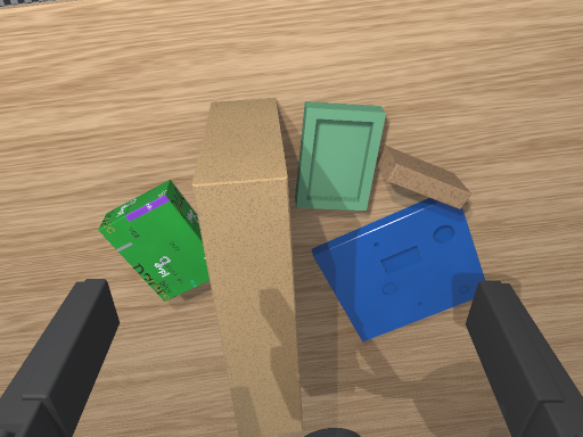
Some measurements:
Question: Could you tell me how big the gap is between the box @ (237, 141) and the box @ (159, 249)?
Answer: 0.005 m

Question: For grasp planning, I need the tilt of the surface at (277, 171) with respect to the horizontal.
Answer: 90 degrees

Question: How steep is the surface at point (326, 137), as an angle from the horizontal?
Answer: 0 degrees

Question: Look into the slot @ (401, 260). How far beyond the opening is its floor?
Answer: 0.007 m

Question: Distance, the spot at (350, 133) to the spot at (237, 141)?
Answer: 0.112 m

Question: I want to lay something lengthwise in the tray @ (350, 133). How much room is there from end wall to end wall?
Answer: 0.068 m

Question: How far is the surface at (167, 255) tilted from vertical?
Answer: 90 degrees

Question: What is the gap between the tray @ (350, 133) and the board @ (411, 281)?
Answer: 0.024 m

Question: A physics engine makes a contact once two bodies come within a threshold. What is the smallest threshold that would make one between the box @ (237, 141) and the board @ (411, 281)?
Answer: 0.023 m

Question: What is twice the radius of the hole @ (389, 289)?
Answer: 0.015 m

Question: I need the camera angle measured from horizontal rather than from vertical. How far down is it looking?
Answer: 58 degrees

